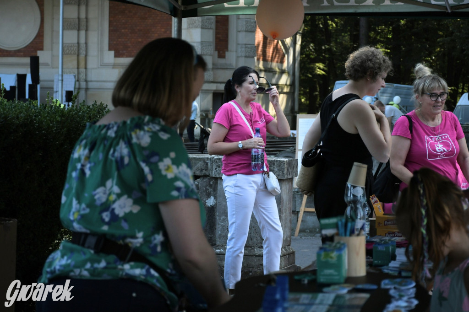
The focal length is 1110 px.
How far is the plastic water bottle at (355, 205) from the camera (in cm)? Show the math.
Edges: (354, 185), (356, 234)
Actual size ≈ 26.3 cm
Apparent size = √((356 − 354)² + (234 − 185)²) = 49 px
Distance from the camera = focal length × actual size / apparent size = 1110 × 26.3 / 49 = 595.8 cm
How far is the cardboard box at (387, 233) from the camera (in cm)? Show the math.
Edges: (376, 232), (401, 234)
Actual size ≈ 15.7 cm
Apparent size = √((401 − 376)² + (234 − 232)²) = 25 px
Distance from the camera = focal length × actual size / apparent size = 1110 × 15.7 / 25 = 697.1 cm
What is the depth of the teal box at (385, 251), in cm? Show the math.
Edges: (384, 240), (384, 266)
Actual size ≈ 11.5 cm
Apparent size = 266 − 240 = 26 px
Distance from the camera = focal length × actual size / apparent size = 1110 × 11.5 / 26 = 491.0 cm
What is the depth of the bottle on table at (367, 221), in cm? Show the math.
Edges: (365, 201), (367, 237)
Actual size ≈ 21.3 cm
Apparent size = √((367 − 365)² + (237 − 201)²) = 36 px
Distance from the camera = focal length × actual size / apparent size = 1110 × 21.3 / 36 = 656.8 cm
